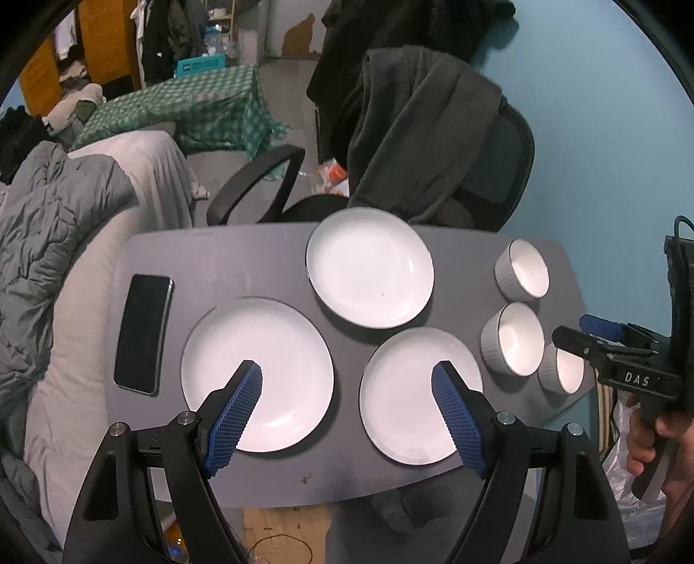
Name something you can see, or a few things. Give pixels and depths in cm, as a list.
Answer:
- desk (224, 255): 30.8 cm

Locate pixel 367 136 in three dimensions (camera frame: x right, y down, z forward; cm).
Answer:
(4.0, -28.4, 42.4)

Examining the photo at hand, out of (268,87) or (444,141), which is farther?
(268,87)

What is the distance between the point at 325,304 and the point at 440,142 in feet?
1.12

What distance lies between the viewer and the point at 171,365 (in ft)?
0.82

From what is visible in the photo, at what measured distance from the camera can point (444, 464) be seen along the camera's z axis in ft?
0.87

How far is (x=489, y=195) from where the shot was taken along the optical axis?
404mm

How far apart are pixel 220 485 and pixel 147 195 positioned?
2.472 ft

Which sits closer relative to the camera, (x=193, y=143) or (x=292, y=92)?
(x=193, y=143)

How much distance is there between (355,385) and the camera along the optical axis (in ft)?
0.94

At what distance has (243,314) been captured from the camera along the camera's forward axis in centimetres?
27.8

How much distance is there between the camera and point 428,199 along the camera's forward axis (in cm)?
47.3

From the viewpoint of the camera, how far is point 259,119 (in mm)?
1054

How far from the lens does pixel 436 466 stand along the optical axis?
0.864 feet

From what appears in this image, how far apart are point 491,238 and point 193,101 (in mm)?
1314

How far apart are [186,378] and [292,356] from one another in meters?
0.12

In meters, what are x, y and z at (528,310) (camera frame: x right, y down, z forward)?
(0.278, 0.028, 0.333)

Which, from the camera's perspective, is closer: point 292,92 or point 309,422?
point 309,422
